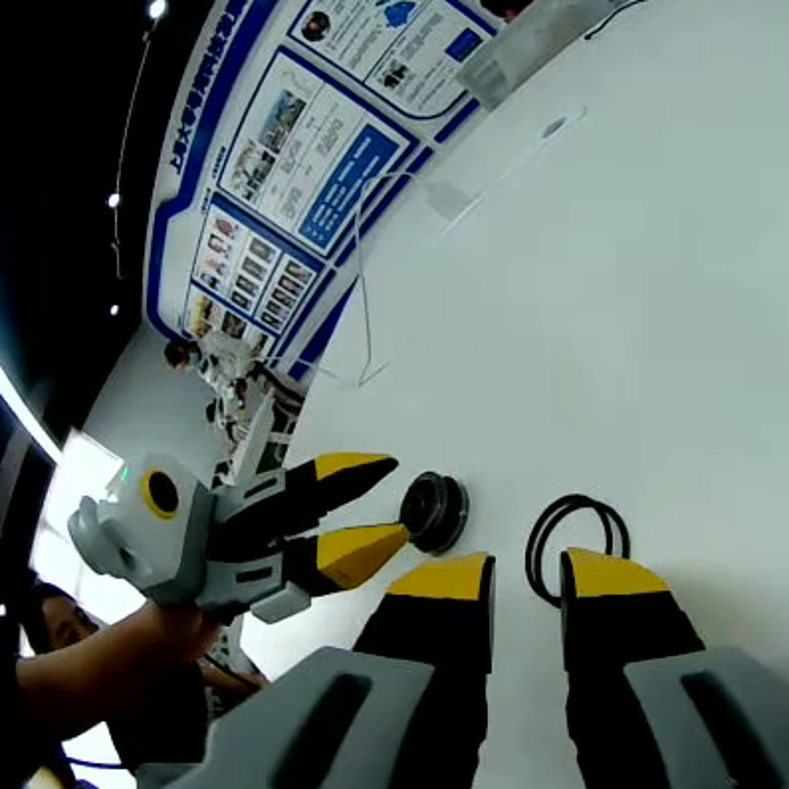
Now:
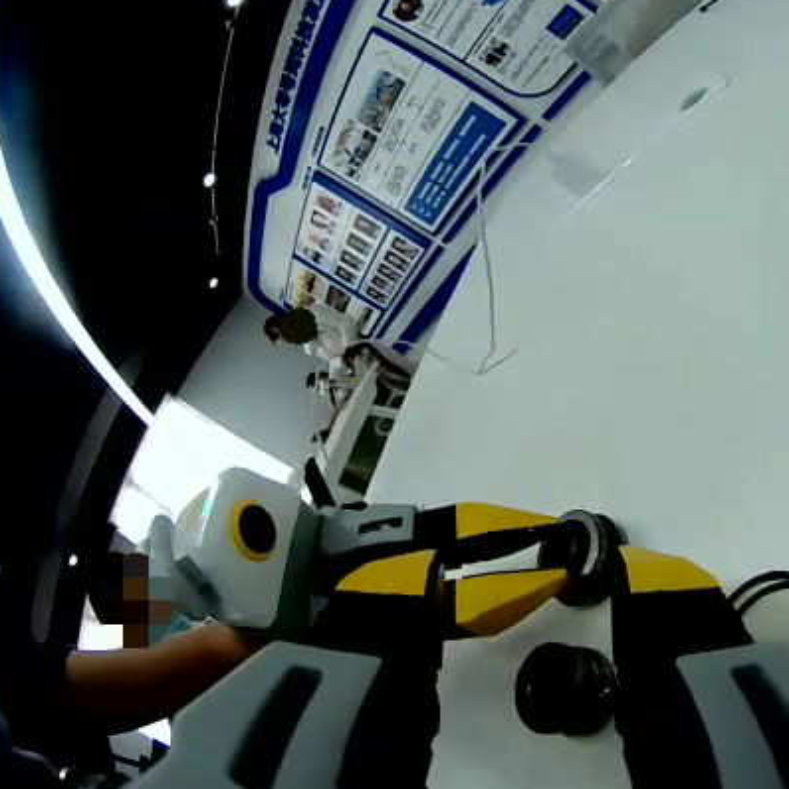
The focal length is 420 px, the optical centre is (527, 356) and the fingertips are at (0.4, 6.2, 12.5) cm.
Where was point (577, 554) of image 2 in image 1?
[425, 508]
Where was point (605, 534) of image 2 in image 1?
[447, 490]
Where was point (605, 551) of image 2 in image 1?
[445, 506]
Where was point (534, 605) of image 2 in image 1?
[389, 553]
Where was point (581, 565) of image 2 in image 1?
[427, 517]
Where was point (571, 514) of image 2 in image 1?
[424, 476]
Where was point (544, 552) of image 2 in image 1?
[405, 511]
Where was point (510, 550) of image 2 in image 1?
[361, 496]
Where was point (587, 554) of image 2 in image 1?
[432, 507]
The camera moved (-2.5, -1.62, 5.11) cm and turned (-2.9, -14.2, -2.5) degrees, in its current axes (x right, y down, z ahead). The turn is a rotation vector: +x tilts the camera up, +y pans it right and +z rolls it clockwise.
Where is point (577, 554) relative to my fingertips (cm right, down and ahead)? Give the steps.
Same point in image 1: (425, 508)
Lens distortion: significant, but it mostly cancels in the depth
Corrected for the turn = (425, 508) rotated by (2.9, 14.2, 2.5) degrees = (526, 478)
Parallax in y = 478 - 554 = -76 px
Pixels from centre = 478 - 356 = 122 px
Depth = (focal length * move down - pixels from centre * move ahead) / parallax = (420 * (-1.62) - 122 * 5.11) / (-76) = (-680.4 - 623.42) / (-76) = -1303.82 / (-76) = 17.2 cm
Right of the camera: about 2.2 cm
Down from the camera: about 8.9 cm
From the fingertips = (right, down, depth) - fingertips = (2.2, 8.9, 17.2) - (0.4, 6.2, 12.5) = (1.8, 2.7, 4.7) cm
Between the fingers? no
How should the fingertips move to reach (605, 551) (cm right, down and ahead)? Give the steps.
Same point in image 1: (445, 506)
Lens distortion: too large to triangulate
Depth by eye: about 15.7 cm
Right of the camera: about 3.2 cm
Down from the camera: about 8.0 cm
From the fingertips = (right, down, depth) - fingertips = (3.2, 8.0, 15.7) - (0.4, 6.2, 12.5) = (2.8, 1.8, 3.2) cm
Between the fingers? no
